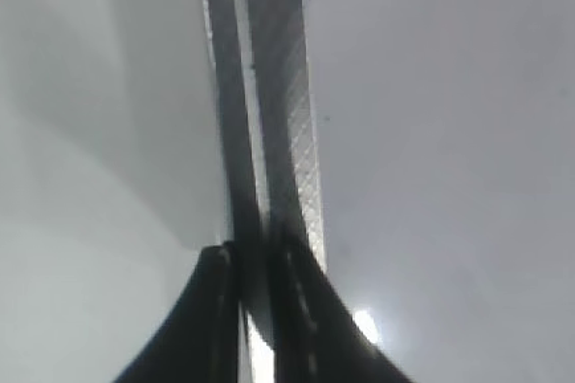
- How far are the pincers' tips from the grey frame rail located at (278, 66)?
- Distance is 0.046 m.
